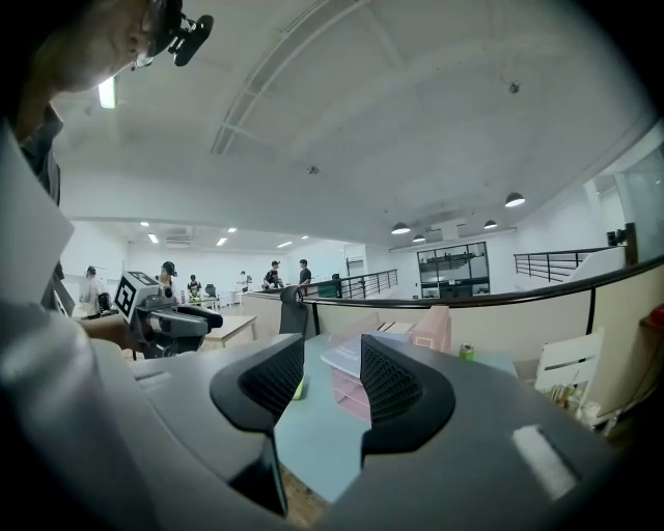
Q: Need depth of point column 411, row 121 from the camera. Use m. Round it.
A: 2.0 m
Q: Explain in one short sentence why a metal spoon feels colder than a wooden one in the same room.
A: Metal conducts heat away from your hand faster than wood does.
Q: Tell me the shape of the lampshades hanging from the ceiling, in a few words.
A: Rounded domes
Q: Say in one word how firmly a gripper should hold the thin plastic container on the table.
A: Gently
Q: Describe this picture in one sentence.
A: A fisheye view past two dark gripper fingers shows a light blue table with pink and clear containers in a large white room, with several people in the background.
